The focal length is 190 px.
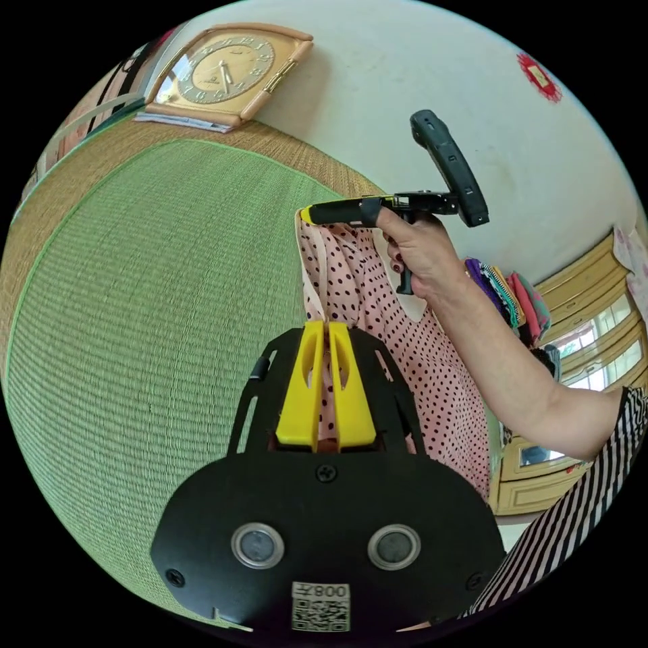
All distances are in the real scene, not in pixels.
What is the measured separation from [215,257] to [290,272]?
0.084m

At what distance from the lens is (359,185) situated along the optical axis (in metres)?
0.432

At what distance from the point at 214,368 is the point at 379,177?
0.709 metres

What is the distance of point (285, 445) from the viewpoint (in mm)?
61

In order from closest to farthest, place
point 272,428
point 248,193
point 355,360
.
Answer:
point 272,428, point 355,360, point 248,193

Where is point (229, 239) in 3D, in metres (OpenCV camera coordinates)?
(-0.106, -0.099, 0.179)

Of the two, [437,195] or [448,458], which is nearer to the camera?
[437,195]

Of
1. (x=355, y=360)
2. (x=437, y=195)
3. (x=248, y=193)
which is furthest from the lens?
(x=248, y=193)

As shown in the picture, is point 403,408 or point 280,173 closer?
point 403,408

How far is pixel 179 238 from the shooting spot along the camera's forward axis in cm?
14.7

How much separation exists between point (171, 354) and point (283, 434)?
122 mm

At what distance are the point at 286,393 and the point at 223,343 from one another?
3.96 inches

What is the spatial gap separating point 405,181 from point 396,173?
0.140 ft

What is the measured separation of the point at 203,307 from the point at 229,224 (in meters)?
0.110

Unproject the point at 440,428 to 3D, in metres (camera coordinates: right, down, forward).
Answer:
(0.175, 0.151, 0.240)

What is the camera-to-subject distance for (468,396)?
12.93 inches

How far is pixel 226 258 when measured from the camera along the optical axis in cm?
17.2

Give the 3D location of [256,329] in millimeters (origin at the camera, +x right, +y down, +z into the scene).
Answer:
(-65, -2, 168)

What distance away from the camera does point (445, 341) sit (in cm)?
36.2

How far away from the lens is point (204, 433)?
11.3cm

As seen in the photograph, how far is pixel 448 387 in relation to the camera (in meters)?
0.286

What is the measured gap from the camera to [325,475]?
50 millimetres

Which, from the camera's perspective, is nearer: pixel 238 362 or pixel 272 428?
pixel 272 428
